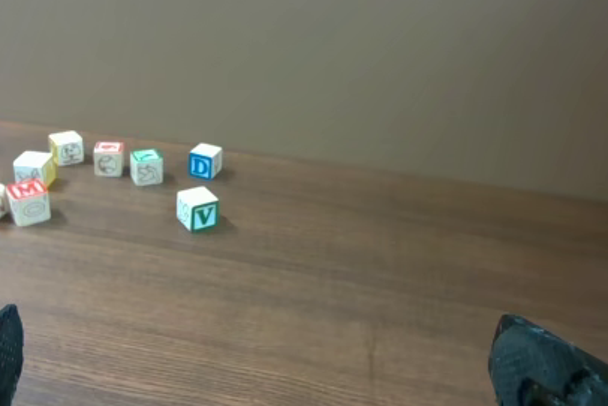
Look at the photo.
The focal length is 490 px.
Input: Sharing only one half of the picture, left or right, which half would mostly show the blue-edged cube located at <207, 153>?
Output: left
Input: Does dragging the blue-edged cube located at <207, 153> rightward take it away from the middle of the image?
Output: no
